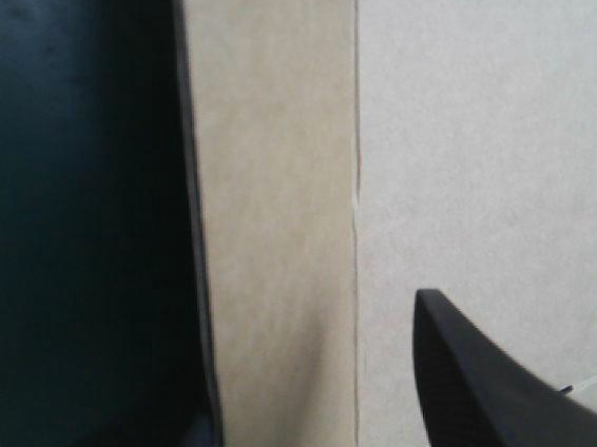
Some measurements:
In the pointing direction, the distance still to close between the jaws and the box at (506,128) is 4 in.
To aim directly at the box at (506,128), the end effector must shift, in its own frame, up.
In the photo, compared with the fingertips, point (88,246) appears higher.
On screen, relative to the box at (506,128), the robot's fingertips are lower.
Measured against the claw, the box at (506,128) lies right.
